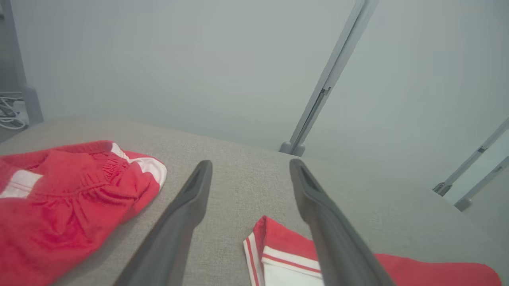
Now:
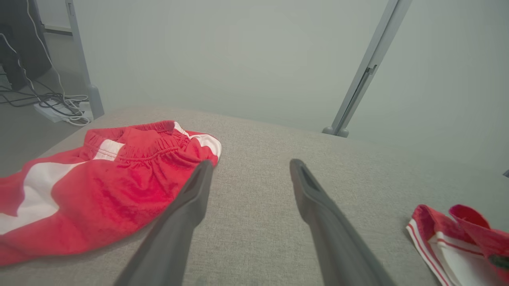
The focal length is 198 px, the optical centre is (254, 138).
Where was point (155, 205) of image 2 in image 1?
[72, 254]
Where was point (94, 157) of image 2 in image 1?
[3, 192]
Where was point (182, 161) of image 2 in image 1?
[110, 199]
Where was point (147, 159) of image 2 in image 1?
[68, 195]
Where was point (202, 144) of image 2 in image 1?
[143, 170]
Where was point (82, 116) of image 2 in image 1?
[16, 117]
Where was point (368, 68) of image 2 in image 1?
[323, 89]
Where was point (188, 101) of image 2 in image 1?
[142, 109]
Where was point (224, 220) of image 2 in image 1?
hidden
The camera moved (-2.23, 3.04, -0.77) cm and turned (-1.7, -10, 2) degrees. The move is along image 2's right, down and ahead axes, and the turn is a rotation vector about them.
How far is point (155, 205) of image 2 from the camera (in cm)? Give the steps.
In image 1: (72, 254)
Lens distortion: too large to triangulate
Depth by eye ≈ 18.6 cm
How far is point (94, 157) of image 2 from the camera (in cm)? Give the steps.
In image 1: (3, 192)
Lens distortion: too large to triangulate
Depth by eye ≈ 21.2 cm
